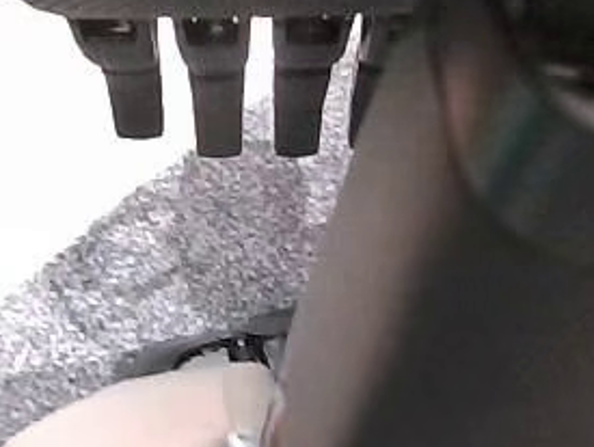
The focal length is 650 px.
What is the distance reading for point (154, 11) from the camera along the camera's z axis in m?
0.090

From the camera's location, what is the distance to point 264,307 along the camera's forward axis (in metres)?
0.473

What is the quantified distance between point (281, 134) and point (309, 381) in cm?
11.9

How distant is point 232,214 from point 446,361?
434mm

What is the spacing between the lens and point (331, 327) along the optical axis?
65mm

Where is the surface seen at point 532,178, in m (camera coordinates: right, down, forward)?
(0.017, -0.003, 0.047)

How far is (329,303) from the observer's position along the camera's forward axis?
67mm

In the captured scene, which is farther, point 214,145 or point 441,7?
point 214,145

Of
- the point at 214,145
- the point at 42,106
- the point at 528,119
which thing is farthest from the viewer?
the point at 42,106

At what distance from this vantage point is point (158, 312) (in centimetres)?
46.6

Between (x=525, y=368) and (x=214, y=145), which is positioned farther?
(x=214, y=145)

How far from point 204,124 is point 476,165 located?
0.131m

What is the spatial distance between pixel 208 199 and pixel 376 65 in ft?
1.235

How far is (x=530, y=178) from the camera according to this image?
4.7cm

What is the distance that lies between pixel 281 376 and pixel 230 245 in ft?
1.325

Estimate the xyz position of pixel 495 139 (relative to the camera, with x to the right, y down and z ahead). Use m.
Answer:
(0.014, -0.006, 0.047)

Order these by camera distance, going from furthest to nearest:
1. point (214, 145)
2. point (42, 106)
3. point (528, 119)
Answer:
1. point (42, 106)
2. point (214, 145)
3. point (528, 119)

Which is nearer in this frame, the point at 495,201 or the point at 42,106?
the point at 495,201

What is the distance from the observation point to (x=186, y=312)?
18.42 inches

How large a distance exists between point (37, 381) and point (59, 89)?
214 millimetres

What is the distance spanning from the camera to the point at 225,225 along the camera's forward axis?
48.2cm

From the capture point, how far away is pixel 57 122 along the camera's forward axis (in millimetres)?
488

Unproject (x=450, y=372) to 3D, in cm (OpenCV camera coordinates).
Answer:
(1.2, 1.2, 5.5)
